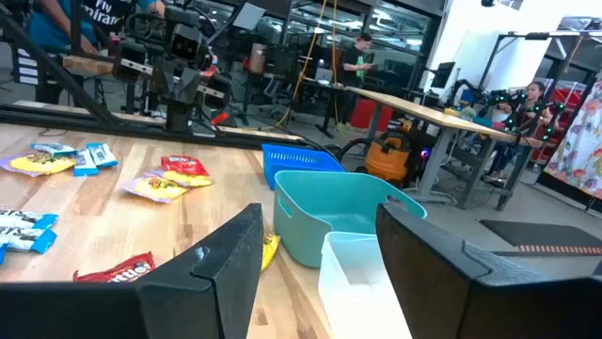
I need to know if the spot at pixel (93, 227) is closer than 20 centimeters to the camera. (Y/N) N.
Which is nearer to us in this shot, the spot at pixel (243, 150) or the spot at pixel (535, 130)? The spot at pixel (243, 150).
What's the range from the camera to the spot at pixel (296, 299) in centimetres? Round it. About 33 centimeters.
